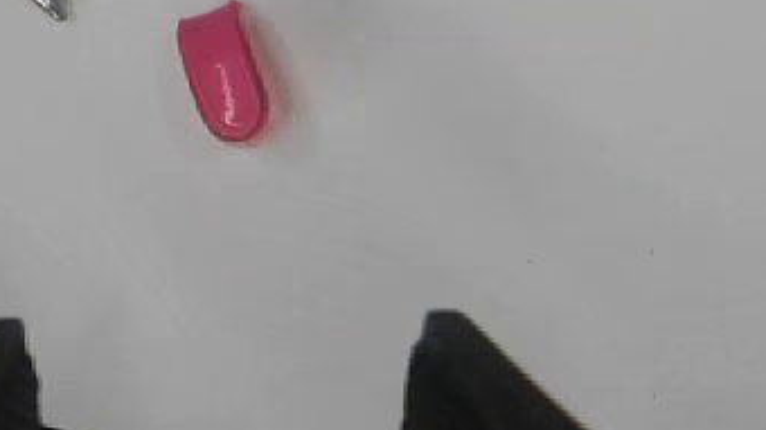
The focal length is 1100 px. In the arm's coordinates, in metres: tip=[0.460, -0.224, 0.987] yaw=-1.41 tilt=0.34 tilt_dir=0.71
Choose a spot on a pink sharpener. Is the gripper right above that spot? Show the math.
Pink sharpener: at (226, 73)
Going straight down, the gripper lands at: (331, 110)
Error right in the image ≈ -0.025 m
Error up in the image ≈ 0.014 m
Image right, in the arm's axes = (cos(yaw), sin(yaw)) = (cos(-1.41), sin(-1.41)) = (0.160, -0.987)
Image up, in the arm's axes = (-sin(yaw), cos(yaw)) = (0.987, 0.160)
Move = error right × image right + error up × image up = -0.025 × (0.160, -0.987) + 0.014 × (0.987, 0.160) = (0.010, 0.027) m
Goal = tip + move = (0.460, -0.224) + (0.010, 0.027) = (0.470, -0.197) m
Length of the move = √(0.010² + 0.027²) = 0.029 m
Lined up (within 0.02 m)? 0.029 ≥ 0.02, so no
